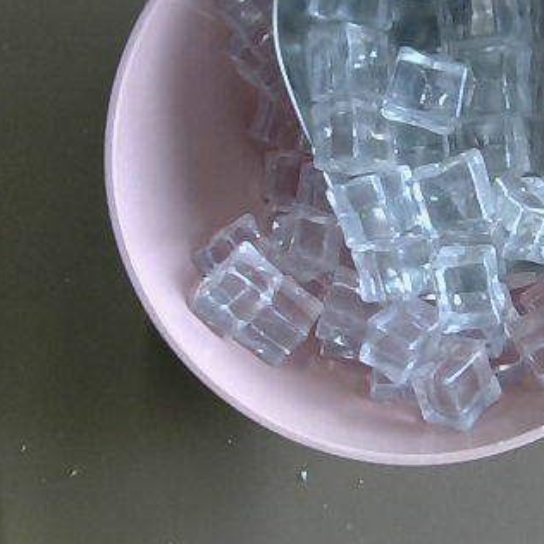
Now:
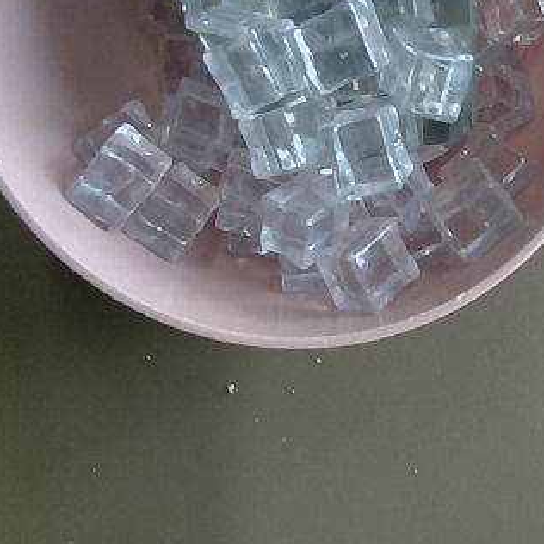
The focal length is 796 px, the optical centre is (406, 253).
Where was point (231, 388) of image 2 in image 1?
[303, 474]
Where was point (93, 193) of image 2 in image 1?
[211, 303]
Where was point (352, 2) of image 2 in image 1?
[467, 159]
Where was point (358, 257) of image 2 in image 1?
[452, 381]
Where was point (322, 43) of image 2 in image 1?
[437, 193]
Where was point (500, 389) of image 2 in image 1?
out of view
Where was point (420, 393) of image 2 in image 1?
[479, 490]
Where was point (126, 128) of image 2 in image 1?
[245, 245]
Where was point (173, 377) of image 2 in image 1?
[250, 462]
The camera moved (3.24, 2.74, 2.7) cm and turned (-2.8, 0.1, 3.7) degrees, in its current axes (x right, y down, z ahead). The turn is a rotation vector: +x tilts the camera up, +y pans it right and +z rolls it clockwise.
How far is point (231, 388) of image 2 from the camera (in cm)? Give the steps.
Match in image 1: (303, 474)
Lens distortion: small
With the camera's turn undone = (303, 474) rotated by (2.8, -0.1, -3.7) degrees = (316, 439)
Parallax in x = 316 - 231 = 85 px
Pixels from centre = 316 - 406 = -90 px
Depth = (focal length · move right - pixels from centre · move ahead) / parallax = (796 · 3.24 - (-90) · 2.7) / 85 = (2579.04 - (-243)) / 85 = 2822.04 / 85 = 33.2 cm
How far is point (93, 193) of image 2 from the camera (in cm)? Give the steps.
Match in image 1: (211, 303)
Lens distortion: small
With the camera's turn undone = (211, 303) rotated by (2.8, -0.1, -3.7) degrees = (212, 277)
Parallax in x = 212 - 93 = 119 px
Pixels from centre = 212 - 406 = -194 px
Depth = (focal length · move right - pixels from centre · move ahead) / parallax = (796 · 3.24 - (-194) · 2.7) / 119 = (2579.04 - (-523.8)) / 119 = 3102.84 / 119 = 26.1 cm
